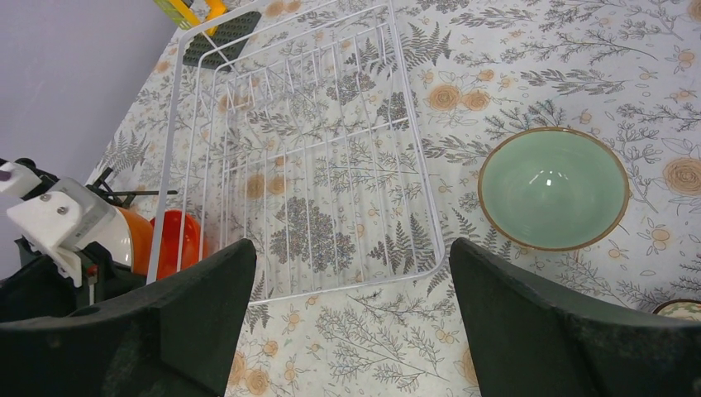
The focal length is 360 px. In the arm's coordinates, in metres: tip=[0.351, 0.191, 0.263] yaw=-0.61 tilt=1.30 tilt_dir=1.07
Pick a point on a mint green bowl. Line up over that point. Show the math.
Mint green bowl: pixel (552, 188)
Going straight down, the gripper lands at: (441, 312)
Offset right in the image ≈ 0.124 m
Offset up in the image ≈ 0.112 m
Image right, in the arm's axes = (cos(yaw), sin(yaw)) = (cos(-0.61), sin(-0.61)) = (0.820, -0.573)
Image up, in the arm's axes = (-sin(yaw), cos(yaw)) = (0.573, 0.820)
Move = offset right × image right + offset up × image up = 0.124 × (0.820, -0.573) + 0.112 × (0.573, 0.820) = (0.166, 0.021) m
Target = tip + move = (0.351, 0.191) + (0.166, 0.021) = (0.517, 0.212) m
Length of the move = √(0.166² + 0.021²) = 0.167 m
Lined up already (within 0.02 m)? 0.167 ≥ 0.02, so no
